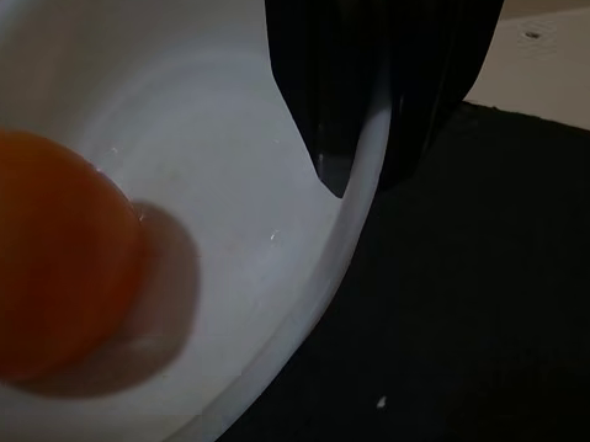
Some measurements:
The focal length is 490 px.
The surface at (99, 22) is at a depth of 17.0 centimetres.
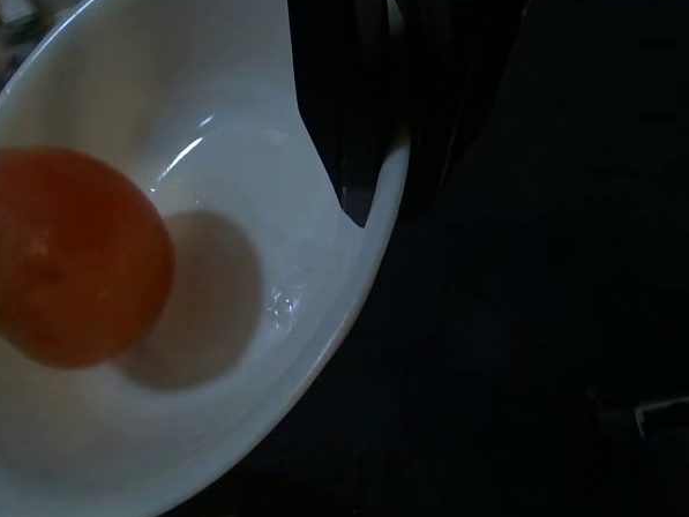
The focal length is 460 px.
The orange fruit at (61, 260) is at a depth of 11.5 centimetres.
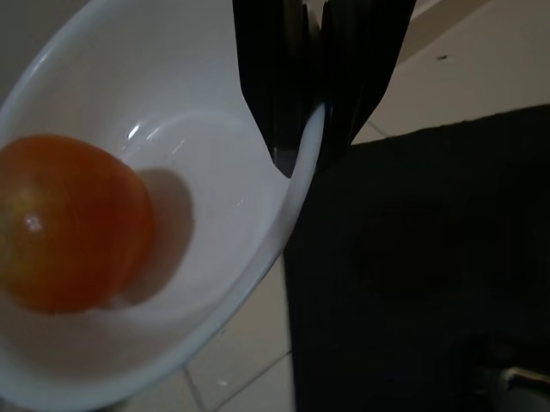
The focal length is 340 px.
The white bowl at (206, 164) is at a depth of 14.6 centimetres.
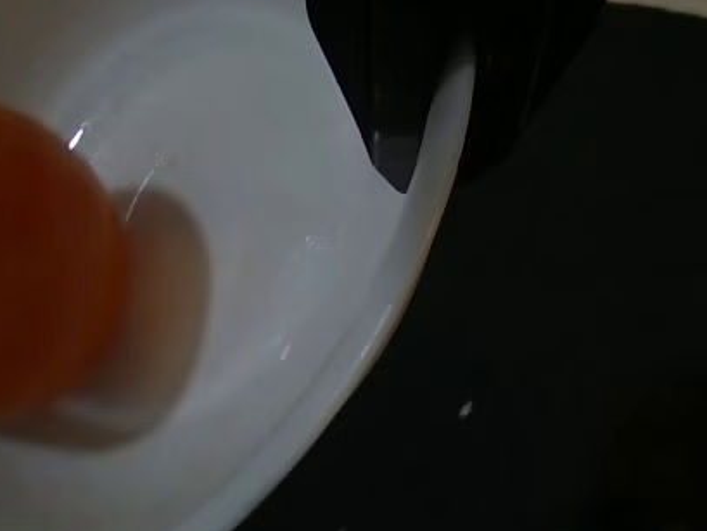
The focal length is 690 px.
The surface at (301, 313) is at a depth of 12.5 centimetres.
